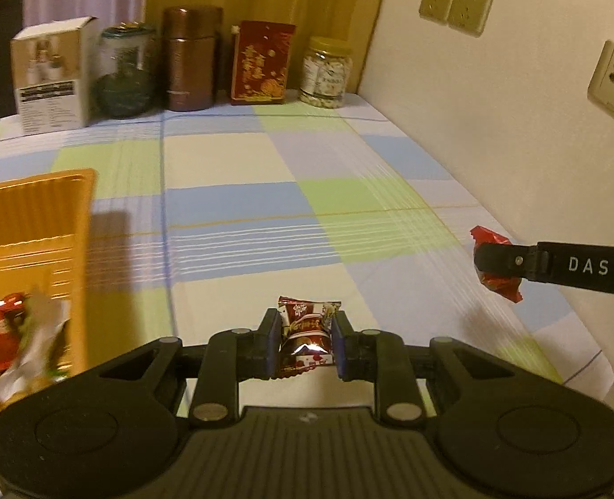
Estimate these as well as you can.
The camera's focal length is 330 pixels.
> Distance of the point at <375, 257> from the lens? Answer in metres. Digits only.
0.36
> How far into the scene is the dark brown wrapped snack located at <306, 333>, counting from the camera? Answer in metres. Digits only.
0.14
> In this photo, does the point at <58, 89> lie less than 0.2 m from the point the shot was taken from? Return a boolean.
false
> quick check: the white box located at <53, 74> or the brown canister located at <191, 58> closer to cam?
white box
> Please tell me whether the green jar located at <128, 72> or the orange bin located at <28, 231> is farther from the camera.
green jar
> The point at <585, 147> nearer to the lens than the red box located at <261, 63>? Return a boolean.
true
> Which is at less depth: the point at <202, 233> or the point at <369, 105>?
point at <202, 233>
